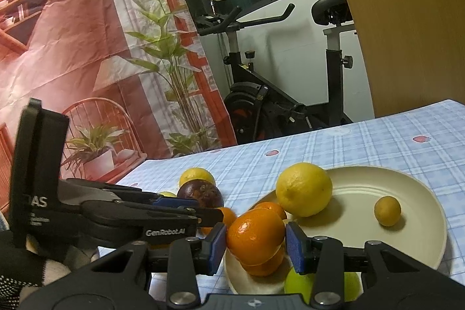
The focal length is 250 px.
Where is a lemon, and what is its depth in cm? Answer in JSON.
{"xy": [305, 188], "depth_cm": 22.2}
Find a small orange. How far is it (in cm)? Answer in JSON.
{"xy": [257, 234], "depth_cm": 12.9}
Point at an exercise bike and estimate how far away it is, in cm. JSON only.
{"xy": [260, 110], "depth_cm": 127.2}
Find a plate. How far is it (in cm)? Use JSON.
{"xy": [348, 219], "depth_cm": 22.6}
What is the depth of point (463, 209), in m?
0.173
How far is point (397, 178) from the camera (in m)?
0.222
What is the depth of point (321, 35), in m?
1.132
